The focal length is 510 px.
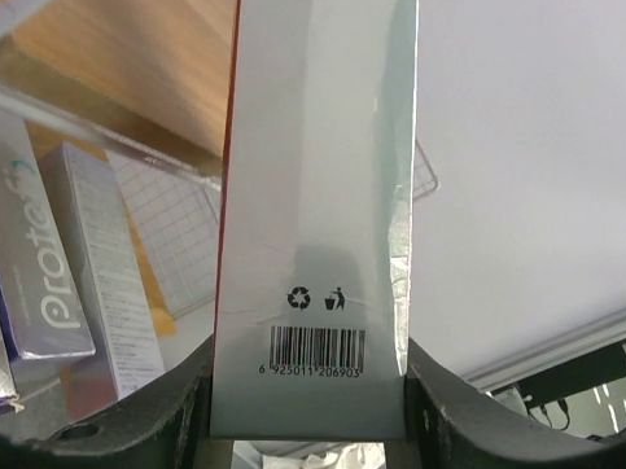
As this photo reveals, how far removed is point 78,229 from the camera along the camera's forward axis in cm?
29.3

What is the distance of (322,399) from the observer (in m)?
0.086

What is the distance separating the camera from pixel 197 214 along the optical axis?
40.4 centimetres

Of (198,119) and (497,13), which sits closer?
(198,119)

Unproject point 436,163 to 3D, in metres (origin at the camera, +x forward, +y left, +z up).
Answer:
(0.633, -0.152, 0.087)

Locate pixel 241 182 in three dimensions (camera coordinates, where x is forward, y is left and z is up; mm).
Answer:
(108, 15, 11)

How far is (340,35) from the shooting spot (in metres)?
0.115

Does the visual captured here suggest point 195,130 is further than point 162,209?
No

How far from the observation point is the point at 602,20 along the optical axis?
55.9 centimetres

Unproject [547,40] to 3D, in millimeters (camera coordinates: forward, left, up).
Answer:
(565, -257, 212)

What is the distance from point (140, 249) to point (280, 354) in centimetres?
32.8

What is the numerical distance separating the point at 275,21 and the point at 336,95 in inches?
0.84

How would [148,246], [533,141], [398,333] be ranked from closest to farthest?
[398,333] < [148,246] < [533,141]

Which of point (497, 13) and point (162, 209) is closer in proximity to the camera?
point (162, 209)

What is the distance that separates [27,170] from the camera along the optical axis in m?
0.275

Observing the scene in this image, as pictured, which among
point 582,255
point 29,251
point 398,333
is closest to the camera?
point 398,333

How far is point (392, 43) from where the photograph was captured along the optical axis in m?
0.115

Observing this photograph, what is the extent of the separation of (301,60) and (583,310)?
83.9 centimetres

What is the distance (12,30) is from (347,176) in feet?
0.216

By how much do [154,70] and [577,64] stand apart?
57.2cm

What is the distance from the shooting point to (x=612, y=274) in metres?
0.768

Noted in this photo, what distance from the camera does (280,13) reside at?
114 millimetres

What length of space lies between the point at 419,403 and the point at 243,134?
0.216 ft
